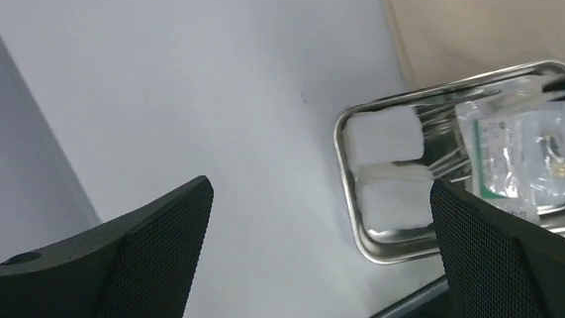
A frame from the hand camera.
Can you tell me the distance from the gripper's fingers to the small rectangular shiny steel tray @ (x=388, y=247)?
27.2 cm
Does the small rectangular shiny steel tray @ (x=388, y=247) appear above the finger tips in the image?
no
